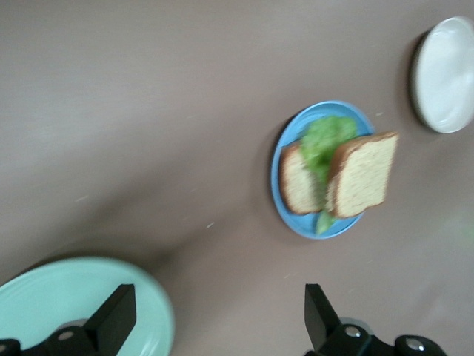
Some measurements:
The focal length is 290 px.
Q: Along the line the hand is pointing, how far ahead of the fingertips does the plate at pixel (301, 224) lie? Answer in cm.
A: roughly 26.0 centimeters
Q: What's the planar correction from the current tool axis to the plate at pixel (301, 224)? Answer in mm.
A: 102 millimeters to the right, 24 millimeters down
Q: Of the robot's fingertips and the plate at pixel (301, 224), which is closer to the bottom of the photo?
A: the robot's fingertips
